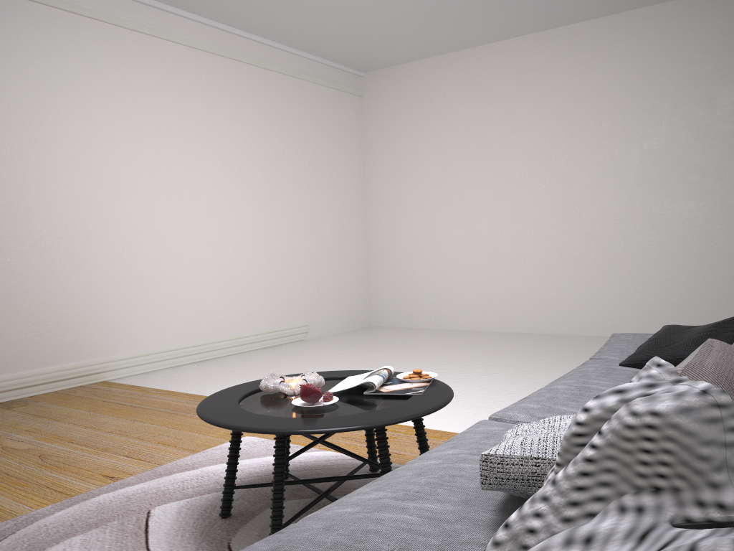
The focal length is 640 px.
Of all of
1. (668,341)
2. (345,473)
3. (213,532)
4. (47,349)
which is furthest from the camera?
(47,349)

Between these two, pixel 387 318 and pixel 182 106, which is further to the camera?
pixel 387 318

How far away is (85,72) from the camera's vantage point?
5032 millimetres

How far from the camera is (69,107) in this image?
4925 millimetres

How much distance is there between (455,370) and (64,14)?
4.11 metres

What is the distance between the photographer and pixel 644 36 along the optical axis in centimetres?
615

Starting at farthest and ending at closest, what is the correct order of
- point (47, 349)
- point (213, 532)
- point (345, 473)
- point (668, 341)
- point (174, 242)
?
point (174, 242) → point (47, 349) → point (345, 473) → point (668, 341) → point (213, 532)

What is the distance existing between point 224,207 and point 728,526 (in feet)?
19.6

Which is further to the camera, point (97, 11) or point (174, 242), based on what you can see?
point (174, 242)

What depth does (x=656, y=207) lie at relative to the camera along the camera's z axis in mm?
6174

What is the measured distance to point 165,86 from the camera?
5.65 m

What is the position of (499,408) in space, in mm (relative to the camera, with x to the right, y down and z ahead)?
(645, 797, 3828)

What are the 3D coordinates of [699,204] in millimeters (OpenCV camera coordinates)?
(2885, -669, 5957)

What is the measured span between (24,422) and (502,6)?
519 cm

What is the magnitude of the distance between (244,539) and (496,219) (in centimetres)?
546

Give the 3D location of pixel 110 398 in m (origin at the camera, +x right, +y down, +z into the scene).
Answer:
(-1.99, 0.86, 4.48)

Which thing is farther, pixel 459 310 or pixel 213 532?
pixel 459 310

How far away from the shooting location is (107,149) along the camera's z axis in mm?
5178

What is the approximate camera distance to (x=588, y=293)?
21.6 feet

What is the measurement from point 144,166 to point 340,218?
8.79ft

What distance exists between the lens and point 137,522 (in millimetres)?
2329

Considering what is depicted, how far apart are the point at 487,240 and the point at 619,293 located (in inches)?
61.6

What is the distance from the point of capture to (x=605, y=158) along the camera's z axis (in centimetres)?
642
